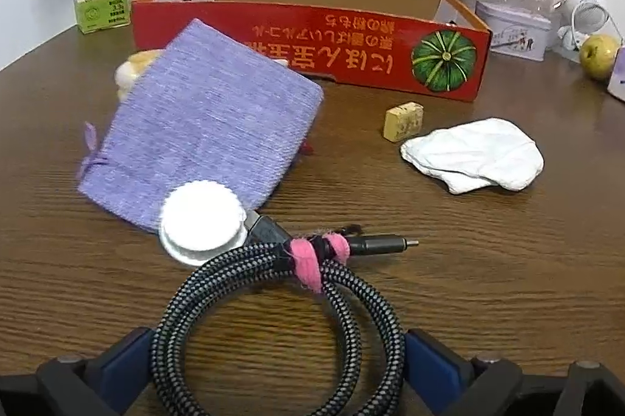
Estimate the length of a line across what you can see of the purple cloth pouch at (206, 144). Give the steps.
Real span ≈ 9.4 cm
Edge pixels: (123, 99), (278, 183)
Span in pixels = sqrt((278 - 123)^2 + (183 - 99)^2) = 176 px
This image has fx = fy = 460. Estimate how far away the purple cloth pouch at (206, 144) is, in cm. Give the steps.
Distance = focal length * real span / span in pixels = 460 * 9.4 / 176 = 24.6 cm
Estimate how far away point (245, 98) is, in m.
0.25
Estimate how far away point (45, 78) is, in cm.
41.5
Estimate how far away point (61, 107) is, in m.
0.35
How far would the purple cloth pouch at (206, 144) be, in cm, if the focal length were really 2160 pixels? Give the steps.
Distance = focal length * real span / span in pixels = 2160 * 9.4 / 176 = 115.4 cm
